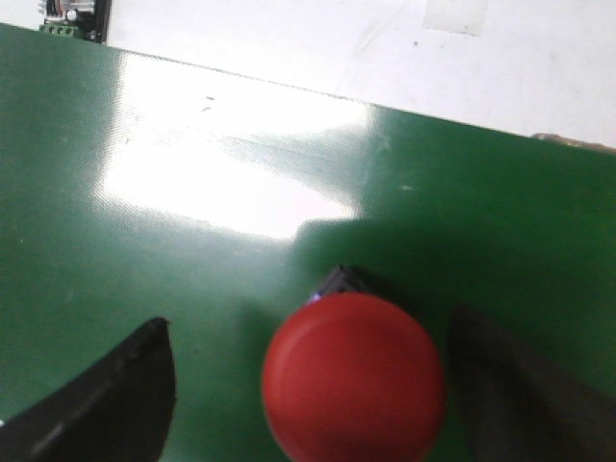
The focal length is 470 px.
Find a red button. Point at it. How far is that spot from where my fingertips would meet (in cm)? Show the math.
Where the fingertips would meet: at (314, 349), depth ≈ 11.7 cm
Red button: at (353, 382), depth ≈ 9.6 cm
Ahead = object depth − fingertip depth = 9.6 − 11.7 = -2.1 cm
Right of the fingertips ≈ 0.8 cm
Down from the fingertips ≈ 0.1 cm
Straight-line distance = √(ahead² + right² + down²) = √((-2.1)² + 0.8² + 0.1²) = 2.2 cm
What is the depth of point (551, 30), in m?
0.236
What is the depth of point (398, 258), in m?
0.166
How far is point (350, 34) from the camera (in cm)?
24.5
